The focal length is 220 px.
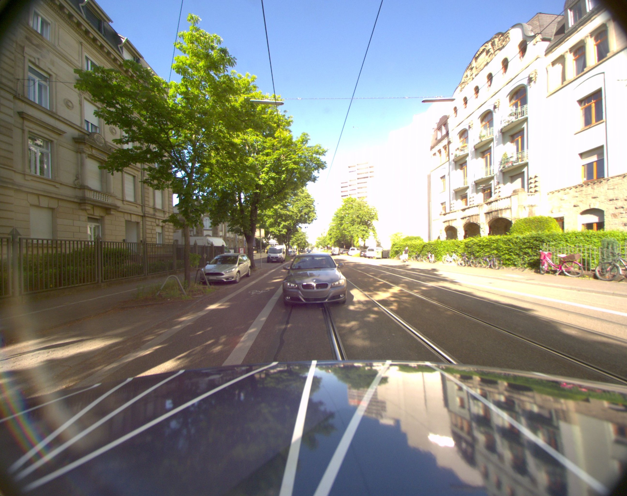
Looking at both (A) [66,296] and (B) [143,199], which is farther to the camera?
(B) [143,199]

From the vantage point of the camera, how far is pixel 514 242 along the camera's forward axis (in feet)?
40.3

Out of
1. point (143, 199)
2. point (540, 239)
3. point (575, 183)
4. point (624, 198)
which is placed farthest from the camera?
point (143, 199)

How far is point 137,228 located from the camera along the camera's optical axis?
18.9 metres

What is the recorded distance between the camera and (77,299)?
25.0ft

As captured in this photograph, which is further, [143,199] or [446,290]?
[143,199]

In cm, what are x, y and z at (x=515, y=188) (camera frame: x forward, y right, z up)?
(1837, 1675, 518)

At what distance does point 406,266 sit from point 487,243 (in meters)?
6.51

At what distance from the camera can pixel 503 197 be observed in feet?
62.9

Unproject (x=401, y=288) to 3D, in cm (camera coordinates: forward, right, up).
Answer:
(889, 349, -153)

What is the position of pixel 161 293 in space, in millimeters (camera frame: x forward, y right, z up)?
(7616, -5293, -1484)

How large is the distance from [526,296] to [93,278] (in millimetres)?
16338

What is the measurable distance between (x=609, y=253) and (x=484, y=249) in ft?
16.9

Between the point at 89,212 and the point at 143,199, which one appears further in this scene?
the point at 143,199

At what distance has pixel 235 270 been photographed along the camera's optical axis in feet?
36.2

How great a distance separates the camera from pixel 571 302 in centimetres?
647

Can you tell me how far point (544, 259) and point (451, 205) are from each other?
1851 centimetres

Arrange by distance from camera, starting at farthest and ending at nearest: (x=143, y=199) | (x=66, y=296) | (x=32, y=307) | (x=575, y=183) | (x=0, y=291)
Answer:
(x=143, y=199)
(x=575, y=183)
(x=66, y=296)
(x=32, y=307)
(x=0, y=291)

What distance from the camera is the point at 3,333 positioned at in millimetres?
4618

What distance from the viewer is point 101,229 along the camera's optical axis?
15.6 meters

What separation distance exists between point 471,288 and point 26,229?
840 inches

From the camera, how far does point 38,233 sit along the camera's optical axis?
1196cm

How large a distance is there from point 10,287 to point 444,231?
100 ft
